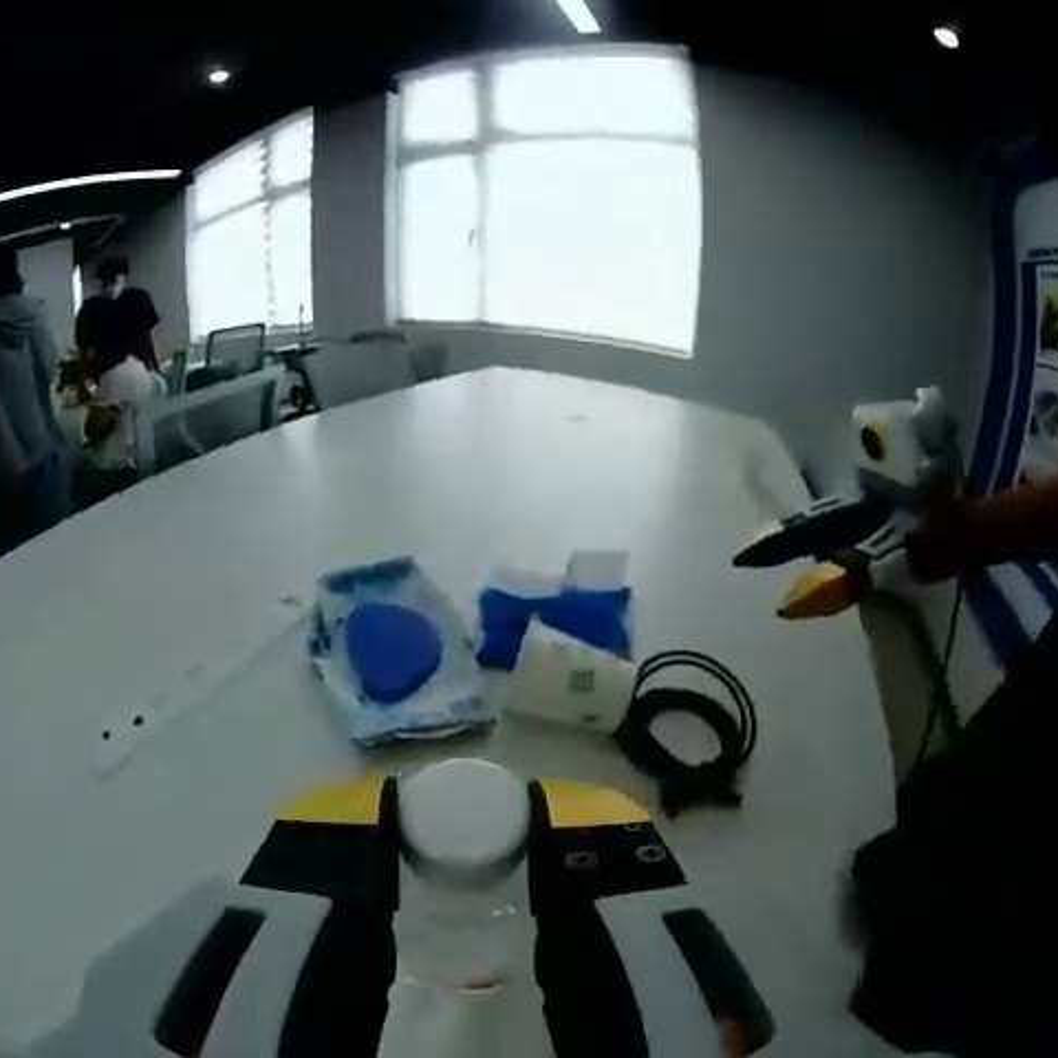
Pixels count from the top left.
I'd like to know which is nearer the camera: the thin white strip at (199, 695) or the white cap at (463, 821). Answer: The white cap
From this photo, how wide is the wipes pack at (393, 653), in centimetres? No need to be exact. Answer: 13 cm
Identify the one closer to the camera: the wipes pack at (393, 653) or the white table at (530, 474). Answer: The wipes pack
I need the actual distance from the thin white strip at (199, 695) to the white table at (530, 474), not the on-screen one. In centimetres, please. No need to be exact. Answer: 57 cm
